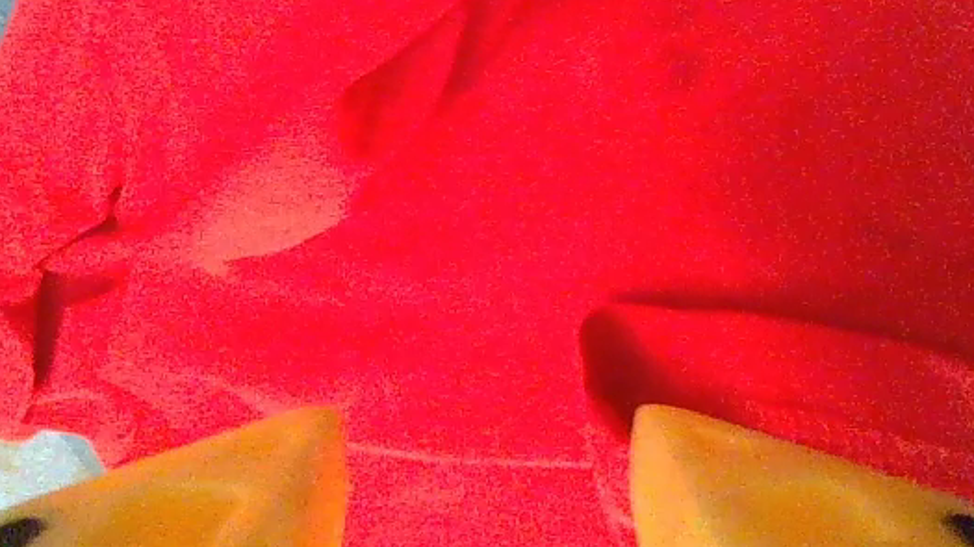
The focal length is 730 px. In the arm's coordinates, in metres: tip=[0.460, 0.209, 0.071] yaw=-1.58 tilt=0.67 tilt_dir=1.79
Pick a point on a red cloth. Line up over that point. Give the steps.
Red cloth: pixel (397, 117)
Going straight down, the gripper lands at: (681, 221)
Offset right in the image ≈ -0.059 m
Offset up in the image ≈ 0.005 m
Image right, in the arm's axes = (cos(yaw), sin(yaw)) = (cos(-1.58), sin(-1.58)) = (-0.009, -1.000)
Image up, in the arm's axes = (-sin(yaw), cos(yaw)) = (1.000, -0.009)
Move = offset right · image right + offset up · image up = -0.059 · (-0.009, -1.000) + 0.005 · (1.000, -0.009) = (0.006, 0.059) m
Target = tip + move = (0.460, 0.209) + (0.006, 0.059) = (0.466, 0.268) m
Distance to move = √(0.006² + 0.059²) = 0.059 m
Lined up before the move (within 0.02 m)? 0.059 ≥ 0.02, so no
